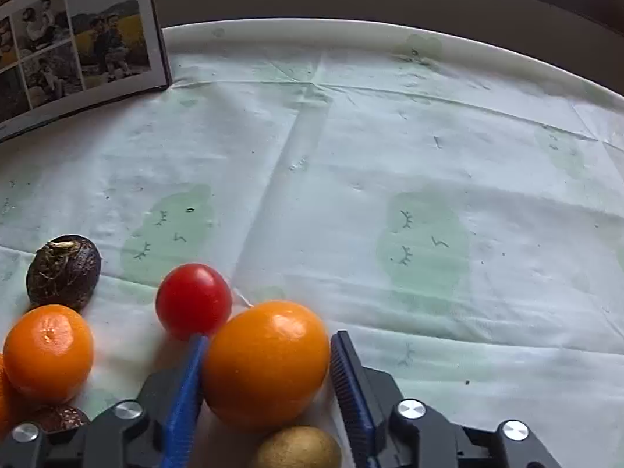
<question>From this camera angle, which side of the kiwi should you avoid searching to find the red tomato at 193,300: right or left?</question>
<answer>right</answer>
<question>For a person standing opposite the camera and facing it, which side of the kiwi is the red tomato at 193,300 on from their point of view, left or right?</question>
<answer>right</answer>
